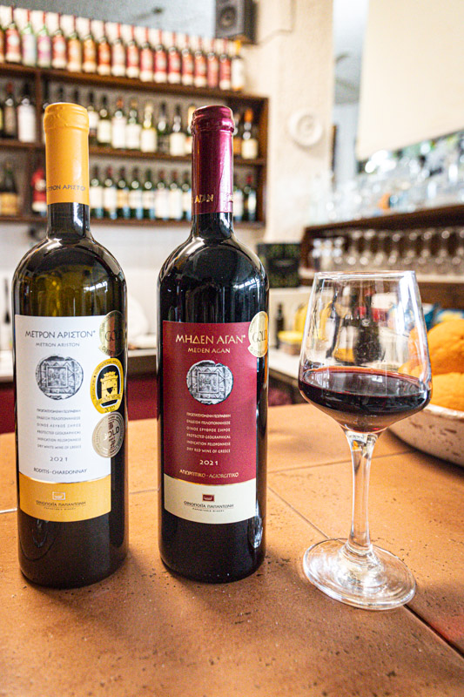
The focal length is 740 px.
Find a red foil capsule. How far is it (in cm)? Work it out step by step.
Location: (211, 160)
Edge pixels: (211, 212), (214, 105)
Size in pixels = √((214 − 211)² + (212 − 105)²) = 107 px
Actual size ≈ 6.7 cm
Depth = focal length × actual size ÷ size in pixels = 740 × 6.7 ÷ 107 = 46.3 cm
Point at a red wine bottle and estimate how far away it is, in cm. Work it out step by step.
Location: (213, 378)
Edge pixels: (213, 106), (213, 580)
Size in pixels = 580 − 106 = 474 px
Actual size ≈ 30.8 cm
Depth = focal length × actual size ÷ size in pixels = 740 × 30.8 ÷ 474 = 48.1 cm
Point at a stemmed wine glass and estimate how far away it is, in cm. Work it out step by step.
Location: (364, 404)
Edge pixels: (359, 605), (366, 274)
Size in pixels = √((366 − 359)² + (605 − 274)²) = 331 px
Actual size ≈ 21.7 cm
Depth = focal length × actual size ÷ size in pixels = 740 × 21.7 ÷ 331 = 48.5 cm
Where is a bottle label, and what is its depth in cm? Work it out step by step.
Location: (211, 418)
Edge pixels: (208, 523), (213, 324)
Size in pixels = √((213 − 208)² + (523 − 324)²) = 199 px
Actual size ≈ 12.9 cm
Depth = focal length × actual size ÷ size in pixels = 740 × 12.9 ÷ 199 = 48.0 cm
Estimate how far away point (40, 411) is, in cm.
46.6
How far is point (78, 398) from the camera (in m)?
0.461
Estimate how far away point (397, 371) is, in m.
0.483
